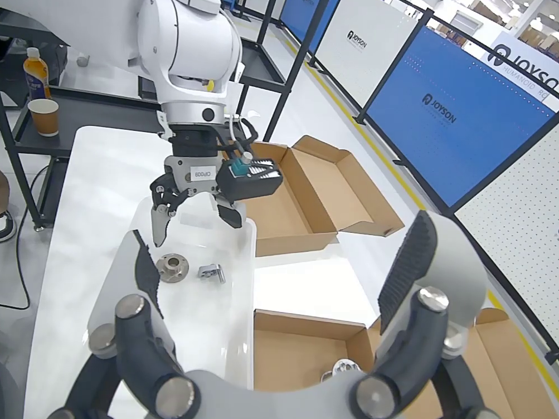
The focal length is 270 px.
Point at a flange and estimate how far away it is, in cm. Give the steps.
Location: (170, 265)
Edges: (168, 254), (179, 281)
Size in the image = sqrt((179 - 168)**2 + (281 - 254)**2) = 29 px
Real size ~ 5.0 cm
Depth = focal length * real size / size in the image = 270 * 5.0 / 29 = 46.6 cm
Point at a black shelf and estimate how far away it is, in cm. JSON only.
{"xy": [79, 115], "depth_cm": 82.5}
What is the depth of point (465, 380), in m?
0.071
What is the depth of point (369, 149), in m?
2.125
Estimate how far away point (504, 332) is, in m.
0.421
